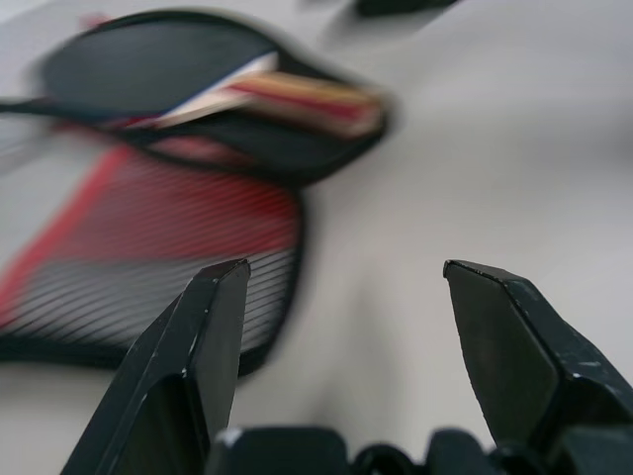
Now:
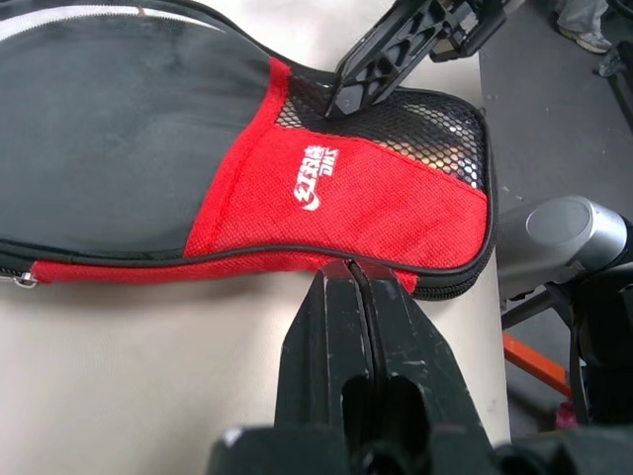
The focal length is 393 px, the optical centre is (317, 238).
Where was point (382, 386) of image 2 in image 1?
on the gripper
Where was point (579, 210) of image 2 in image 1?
out of view
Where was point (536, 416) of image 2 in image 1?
out of view
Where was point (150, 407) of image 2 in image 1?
out of view
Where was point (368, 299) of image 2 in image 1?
on the gripper
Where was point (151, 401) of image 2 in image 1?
out of view
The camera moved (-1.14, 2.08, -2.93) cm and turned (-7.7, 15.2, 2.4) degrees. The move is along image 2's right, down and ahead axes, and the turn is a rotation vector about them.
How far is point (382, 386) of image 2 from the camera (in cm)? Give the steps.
Match in image 1: it moves with the camera, so can't triangulate
Depth ≈ 6.1 cm
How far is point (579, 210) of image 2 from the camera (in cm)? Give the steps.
Match in image 1: out of view, so can't triangulate
Depth ≈ 33.7 cm
